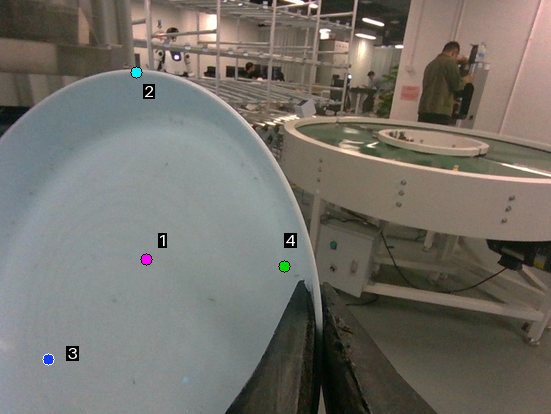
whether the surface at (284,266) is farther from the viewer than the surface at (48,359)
Nope
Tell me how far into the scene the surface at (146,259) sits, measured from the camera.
Around 13.5 cm
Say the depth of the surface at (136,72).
Around 11.9 cm
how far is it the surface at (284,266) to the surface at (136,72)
Around 8.4 cm
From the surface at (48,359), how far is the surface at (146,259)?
Around 5.9 cm
